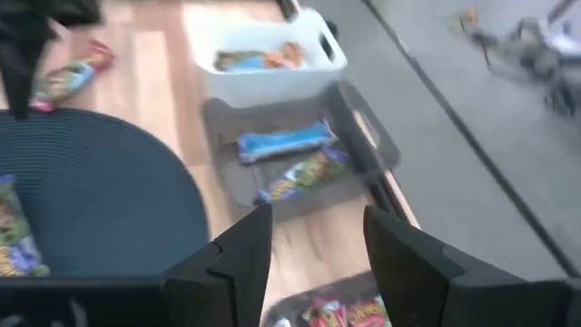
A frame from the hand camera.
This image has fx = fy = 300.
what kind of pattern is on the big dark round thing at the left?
thin curved lines or ridges
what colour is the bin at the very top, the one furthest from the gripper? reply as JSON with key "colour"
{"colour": "white"}
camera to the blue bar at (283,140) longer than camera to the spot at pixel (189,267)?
Yes.
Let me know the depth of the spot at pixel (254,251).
75 mm.
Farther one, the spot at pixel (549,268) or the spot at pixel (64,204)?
The spot at pixel (549,268).
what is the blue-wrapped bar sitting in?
the middle grey bin
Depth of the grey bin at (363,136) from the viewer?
375 mm.
